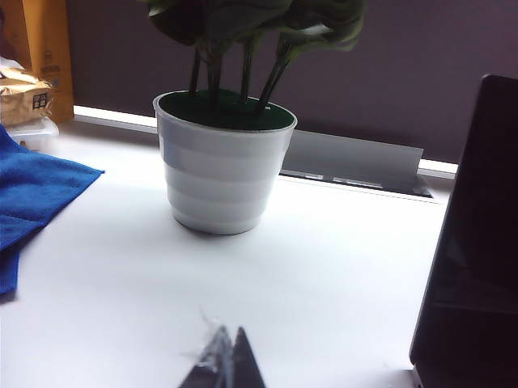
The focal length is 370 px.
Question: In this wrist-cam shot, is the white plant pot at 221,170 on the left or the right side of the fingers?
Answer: Left

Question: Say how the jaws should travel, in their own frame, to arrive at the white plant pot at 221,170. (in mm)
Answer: Left 38 mm, down 77 mm, forward 268 mm

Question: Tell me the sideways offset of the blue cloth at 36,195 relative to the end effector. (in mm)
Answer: Left 259 mm

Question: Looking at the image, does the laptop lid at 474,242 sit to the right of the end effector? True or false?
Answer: True

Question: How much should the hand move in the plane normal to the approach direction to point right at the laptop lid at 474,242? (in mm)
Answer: Right 141 mm, down 62 mm

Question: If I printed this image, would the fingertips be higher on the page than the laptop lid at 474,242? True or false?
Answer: False

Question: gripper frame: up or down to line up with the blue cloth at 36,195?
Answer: Down

